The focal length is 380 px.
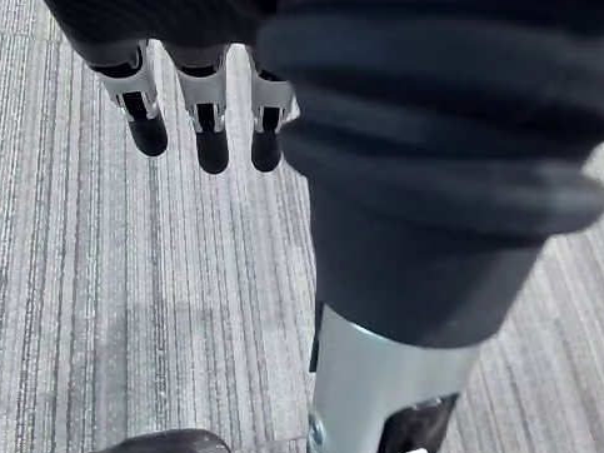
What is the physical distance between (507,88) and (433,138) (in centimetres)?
1.0

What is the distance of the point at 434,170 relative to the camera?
0.05 m

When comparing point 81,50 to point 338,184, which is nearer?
point 338,184

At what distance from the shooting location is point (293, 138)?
0.07m

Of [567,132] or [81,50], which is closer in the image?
[567,132]

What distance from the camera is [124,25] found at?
7.4 centimetres

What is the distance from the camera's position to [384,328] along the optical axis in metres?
0.07

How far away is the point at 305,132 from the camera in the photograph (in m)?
0.06

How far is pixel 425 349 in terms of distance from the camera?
0.07m

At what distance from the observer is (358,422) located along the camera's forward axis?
7.9 centimetres

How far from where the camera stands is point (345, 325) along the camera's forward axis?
71mm

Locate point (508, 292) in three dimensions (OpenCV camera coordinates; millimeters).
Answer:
(36, 12, 69)

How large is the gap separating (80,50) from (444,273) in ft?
0.32

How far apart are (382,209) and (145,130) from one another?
0.13m

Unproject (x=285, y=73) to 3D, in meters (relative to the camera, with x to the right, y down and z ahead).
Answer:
(-0.003, -0.026, 0.063)

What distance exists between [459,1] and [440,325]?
4.9cm

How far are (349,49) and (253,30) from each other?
0.03 m

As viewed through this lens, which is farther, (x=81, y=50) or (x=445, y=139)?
(x=81, y=50)

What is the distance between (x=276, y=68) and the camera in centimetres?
6.4

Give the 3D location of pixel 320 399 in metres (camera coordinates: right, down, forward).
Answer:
(0.004, 0.038, 0.085)
